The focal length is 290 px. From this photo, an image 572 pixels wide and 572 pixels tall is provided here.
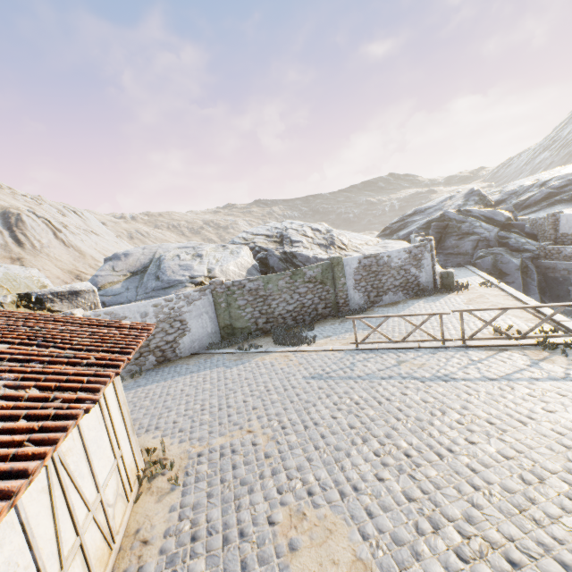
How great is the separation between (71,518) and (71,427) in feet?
7.25

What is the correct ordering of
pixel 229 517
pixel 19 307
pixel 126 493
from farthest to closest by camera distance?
pixel 19 307
pixel 126 493
pixel 229 517

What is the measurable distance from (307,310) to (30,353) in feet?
39.9

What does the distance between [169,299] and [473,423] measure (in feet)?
38.9

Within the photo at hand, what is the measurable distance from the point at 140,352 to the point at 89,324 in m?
7.63

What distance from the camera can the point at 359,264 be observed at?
15.6 m

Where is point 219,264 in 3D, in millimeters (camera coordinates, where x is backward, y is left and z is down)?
(-16406, 3820, -1256)

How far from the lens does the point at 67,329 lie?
5.13 metres

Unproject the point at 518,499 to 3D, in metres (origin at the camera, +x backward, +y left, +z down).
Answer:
(-4.31, -3.51, 3.21)

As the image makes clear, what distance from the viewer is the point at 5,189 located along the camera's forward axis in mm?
42406

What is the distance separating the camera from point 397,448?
5.71 metres

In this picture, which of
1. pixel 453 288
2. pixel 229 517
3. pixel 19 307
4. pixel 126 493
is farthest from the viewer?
pixel 453 288

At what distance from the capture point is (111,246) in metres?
45.6

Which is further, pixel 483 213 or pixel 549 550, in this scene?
pixel 483 213

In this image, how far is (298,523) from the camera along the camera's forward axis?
455 cm

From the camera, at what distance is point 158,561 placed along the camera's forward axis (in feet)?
14.2

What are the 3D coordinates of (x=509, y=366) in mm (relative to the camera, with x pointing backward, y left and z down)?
(-7844, -6140, 2218)

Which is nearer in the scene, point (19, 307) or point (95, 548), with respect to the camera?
point (95, 548)

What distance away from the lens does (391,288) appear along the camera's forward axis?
16.3 metres

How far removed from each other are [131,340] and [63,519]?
97.3 inches

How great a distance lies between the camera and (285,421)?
23.6 ft

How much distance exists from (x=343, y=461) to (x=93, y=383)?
467cm

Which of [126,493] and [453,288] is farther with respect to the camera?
[453,288]
